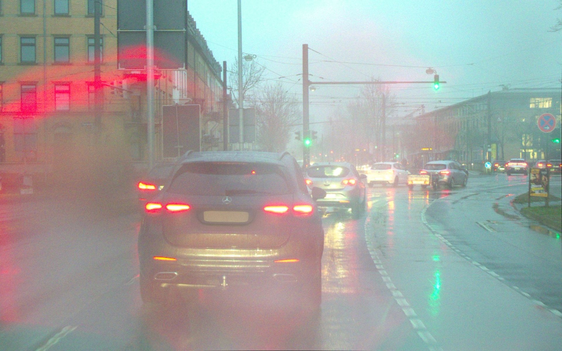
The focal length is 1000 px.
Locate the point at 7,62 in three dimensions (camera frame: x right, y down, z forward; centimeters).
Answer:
(-1926, -774, 7107)

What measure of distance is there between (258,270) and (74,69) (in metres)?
64.6

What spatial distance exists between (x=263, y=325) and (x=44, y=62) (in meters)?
65.0

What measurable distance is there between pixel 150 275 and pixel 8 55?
65.0m

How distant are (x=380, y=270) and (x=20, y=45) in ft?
215

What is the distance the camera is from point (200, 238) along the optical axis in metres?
9.28

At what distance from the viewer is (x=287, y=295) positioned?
30.2ft

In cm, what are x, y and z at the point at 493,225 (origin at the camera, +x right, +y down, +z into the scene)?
(659, 163, 3084)

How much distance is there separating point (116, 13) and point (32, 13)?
5.91 metres

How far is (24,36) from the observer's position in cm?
7102

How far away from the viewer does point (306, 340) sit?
9.17 metres

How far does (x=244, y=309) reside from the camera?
30.4 feet

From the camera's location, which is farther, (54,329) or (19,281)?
(19,281)

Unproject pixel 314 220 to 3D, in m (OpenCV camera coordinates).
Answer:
(0.33, 0.45, 9.34)

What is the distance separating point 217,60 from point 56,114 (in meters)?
64.1

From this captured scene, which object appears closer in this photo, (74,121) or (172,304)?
(172,304)

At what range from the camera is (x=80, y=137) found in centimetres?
7194

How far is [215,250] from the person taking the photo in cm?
928

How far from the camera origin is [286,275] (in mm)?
9254

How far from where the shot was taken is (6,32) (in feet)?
232

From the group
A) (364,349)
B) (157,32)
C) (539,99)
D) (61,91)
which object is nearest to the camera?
(364,349)

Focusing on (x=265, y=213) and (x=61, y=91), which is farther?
(x=61, y=91)

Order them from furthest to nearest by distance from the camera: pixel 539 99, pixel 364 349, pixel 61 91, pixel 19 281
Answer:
pixel 61 91, pixel 539 99, pixel 19 281, pixel 364 349
